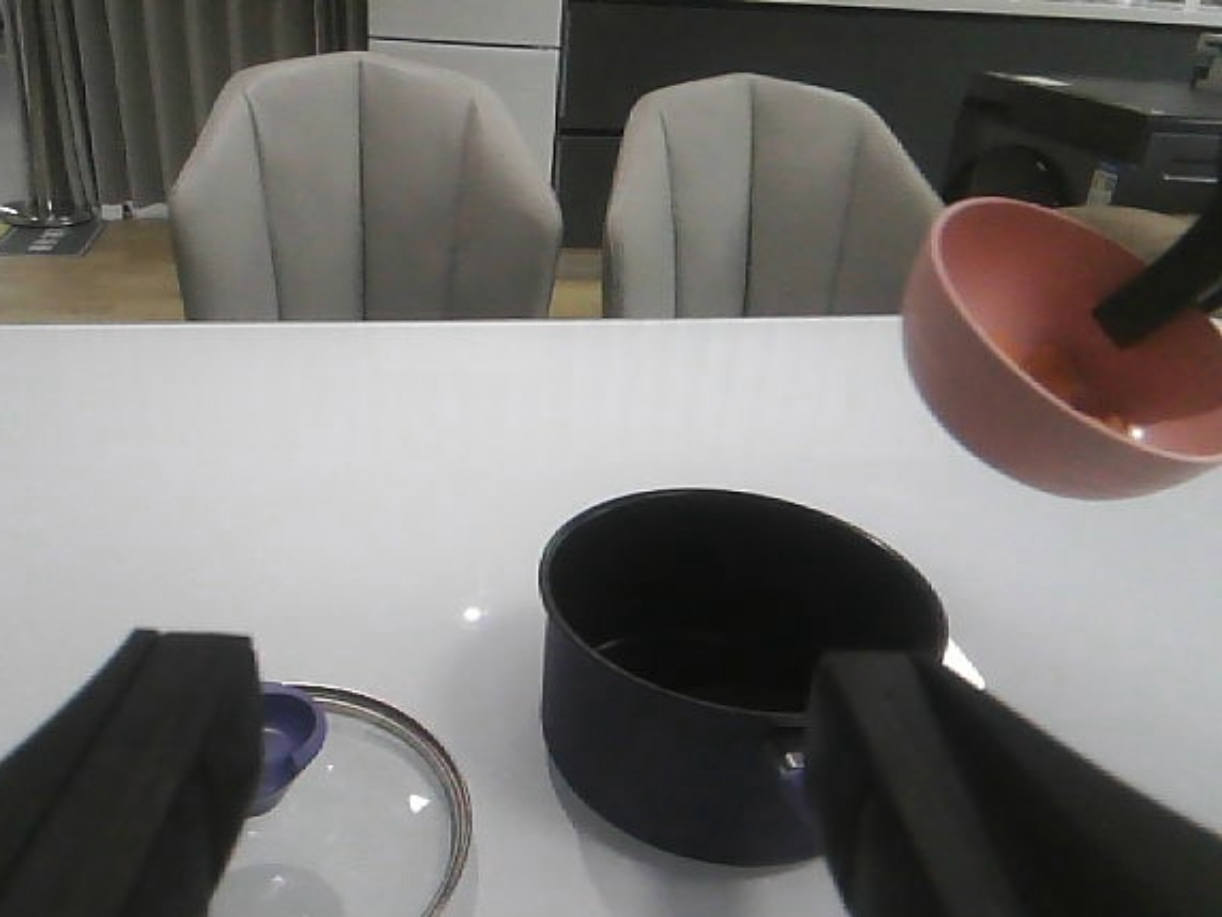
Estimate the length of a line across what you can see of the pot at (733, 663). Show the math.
Real size ≈ 17.2 cm
Opposite edges: (607, 820), (803, 507)
Apparent size = √((803 - 607)² + (820 - 507)²) = 369 px
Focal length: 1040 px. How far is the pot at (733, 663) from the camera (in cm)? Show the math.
Distance = focal length · real size / apparent size = 1040 · 17.2 / 369 = 48.5 cm
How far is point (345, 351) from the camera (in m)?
0.878
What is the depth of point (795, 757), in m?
0.372
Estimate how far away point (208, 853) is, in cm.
9.1
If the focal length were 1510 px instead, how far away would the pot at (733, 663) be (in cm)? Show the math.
Distance = focal length · real size / apparent size = 1510 · 17.2 / 369 = 70.4 cm
